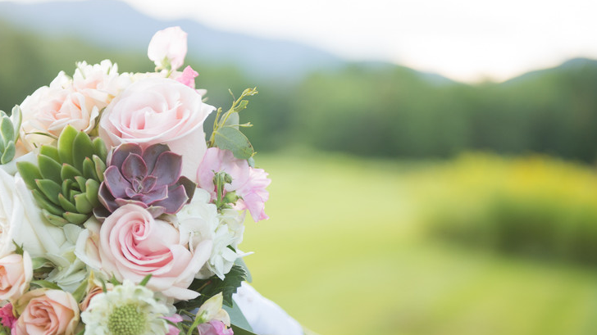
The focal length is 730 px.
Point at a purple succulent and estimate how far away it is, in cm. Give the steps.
Location: (145, 179)
Opposite edges: (104, 175), (194, 185)
Apparent size = sqrt((194 - 104)^2 + (185 - 175)^2) = 91 px
Real size ≈ 6.3 cm
Distance = focal length * real size / apparent size = 730 * 6.3 / 91 = 50.5 cm
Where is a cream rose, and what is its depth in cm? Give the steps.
Location: (143, 251)
Opposite edges: (84, 231), (197, 270)
Apparent size = sqrt((197 - 84)^2 + (270 - 231)^2) = 120 px
Real size ≈ 8.0 cm
Distance = focal length * real size / apparent size = 730 * 8.0 / 120 = 48.7 cm
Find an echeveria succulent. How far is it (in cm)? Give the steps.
Location: (67, 177)
Opposite edges: (53, 224), (80, 131)
Apparent size = sqrt((80 - 53)^2 + (224 - 131)^2) = 97 px
Real size ≈ 6.7 cm
Distance = focal length * real size / apparent size = 730 * 6.7 / 97 = 50.4 cm
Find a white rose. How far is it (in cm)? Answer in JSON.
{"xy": [1, 219], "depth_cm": 48.7}
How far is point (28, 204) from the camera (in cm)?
48.9
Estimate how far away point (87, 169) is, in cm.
50.4
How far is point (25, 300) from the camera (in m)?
0.479
